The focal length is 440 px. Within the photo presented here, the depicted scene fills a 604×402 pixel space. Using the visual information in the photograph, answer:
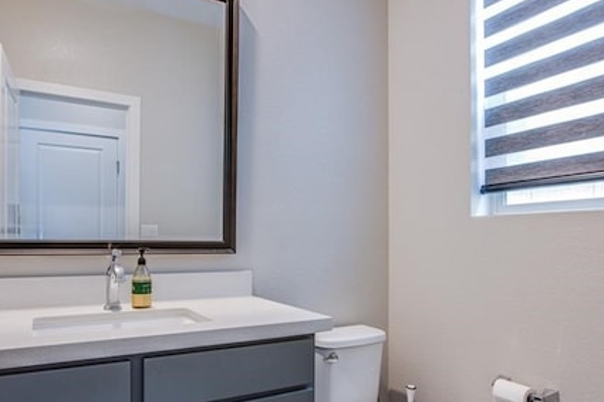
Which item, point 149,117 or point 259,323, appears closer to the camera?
point 259,323

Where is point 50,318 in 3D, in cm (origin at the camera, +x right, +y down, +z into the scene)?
(-73, 34, 120)

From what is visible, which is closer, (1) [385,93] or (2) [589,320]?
(2) [589,320]

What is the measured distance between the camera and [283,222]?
1.85 meters

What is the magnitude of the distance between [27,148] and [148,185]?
39 cm

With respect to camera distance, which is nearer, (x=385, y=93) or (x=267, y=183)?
(x=267, y=183)

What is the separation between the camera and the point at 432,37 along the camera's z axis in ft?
6.61

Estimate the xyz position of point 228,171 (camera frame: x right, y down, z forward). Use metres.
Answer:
(-0.29, -0.11, 1.71)

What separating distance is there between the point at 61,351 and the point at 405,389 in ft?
5.22

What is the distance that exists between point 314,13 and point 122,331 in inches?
62.7

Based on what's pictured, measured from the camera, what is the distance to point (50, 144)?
1388 mm

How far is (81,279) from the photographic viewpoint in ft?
4.59

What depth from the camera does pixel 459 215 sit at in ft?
6.04

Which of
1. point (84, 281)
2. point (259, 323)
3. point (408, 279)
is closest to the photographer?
point (259, 323)

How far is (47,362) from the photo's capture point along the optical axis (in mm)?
881

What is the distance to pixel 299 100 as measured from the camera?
1.95 metres

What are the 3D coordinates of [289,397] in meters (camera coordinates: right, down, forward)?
(-0.04, 0.55, 1.19)

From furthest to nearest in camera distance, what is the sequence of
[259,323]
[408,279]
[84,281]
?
[408,279] → [84,281] → [259,323]

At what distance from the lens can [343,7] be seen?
211cm

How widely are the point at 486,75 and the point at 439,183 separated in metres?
0.45

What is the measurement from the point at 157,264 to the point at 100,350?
2.11 feet

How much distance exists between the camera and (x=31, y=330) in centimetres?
105

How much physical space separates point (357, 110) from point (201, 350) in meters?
1.41
